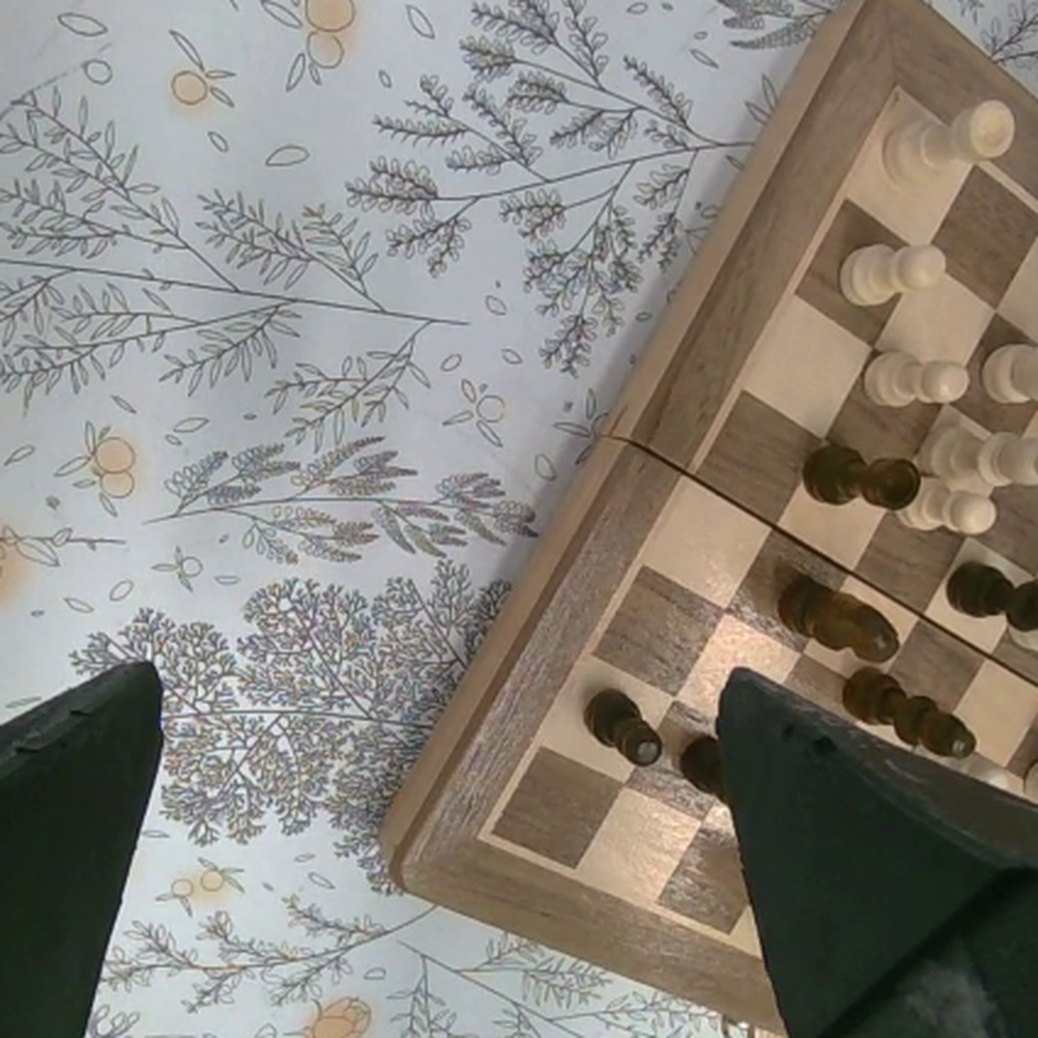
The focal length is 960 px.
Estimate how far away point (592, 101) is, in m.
0.268
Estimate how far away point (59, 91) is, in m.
0.238
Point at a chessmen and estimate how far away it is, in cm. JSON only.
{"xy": [873, 699], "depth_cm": 28.6}
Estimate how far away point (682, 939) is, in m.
0.300
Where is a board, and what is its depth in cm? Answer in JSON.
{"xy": [526, 829], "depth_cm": 28.0}
